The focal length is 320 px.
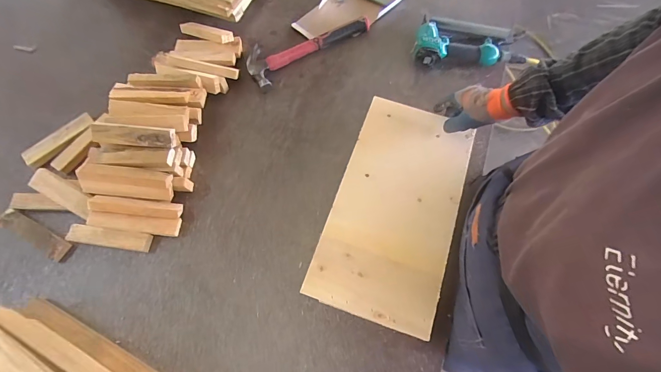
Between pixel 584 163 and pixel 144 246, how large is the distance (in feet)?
2.224

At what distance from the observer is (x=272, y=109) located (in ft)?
2.445

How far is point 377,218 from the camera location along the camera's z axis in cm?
61.4

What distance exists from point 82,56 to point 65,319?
672mm

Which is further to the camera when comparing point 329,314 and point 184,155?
point 184,155

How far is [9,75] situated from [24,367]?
2.348 feet

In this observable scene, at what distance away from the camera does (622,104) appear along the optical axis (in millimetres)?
257

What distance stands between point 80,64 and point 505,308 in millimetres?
1075

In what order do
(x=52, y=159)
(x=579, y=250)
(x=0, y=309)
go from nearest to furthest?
(x=579, y=250) → (x=0, y=309) → (x=52, y=159)

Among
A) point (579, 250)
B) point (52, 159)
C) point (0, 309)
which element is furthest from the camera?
point (52, 159)

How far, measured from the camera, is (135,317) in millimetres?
566

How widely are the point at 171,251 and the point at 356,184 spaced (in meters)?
0.375

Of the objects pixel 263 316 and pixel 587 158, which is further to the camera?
pixel 263 316

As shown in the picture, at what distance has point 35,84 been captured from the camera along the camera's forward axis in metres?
0.802

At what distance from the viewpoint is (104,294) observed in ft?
1.919

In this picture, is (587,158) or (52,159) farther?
(52,159)

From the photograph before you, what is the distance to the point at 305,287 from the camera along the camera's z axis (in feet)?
1.834

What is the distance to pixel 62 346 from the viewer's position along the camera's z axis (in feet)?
1.683

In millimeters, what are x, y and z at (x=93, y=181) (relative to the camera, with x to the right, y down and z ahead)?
(-434, -9, 599)

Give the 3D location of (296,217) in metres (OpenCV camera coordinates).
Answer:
(-0.067, 0.062, 0.643)

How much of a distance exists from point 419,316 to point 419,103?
46.6 cm

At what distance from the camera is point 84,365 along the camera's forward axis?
499 millimetres

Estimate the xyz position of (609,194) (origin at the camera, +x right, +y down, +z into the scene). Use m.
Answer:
(0.211, 0.007, 0.243)
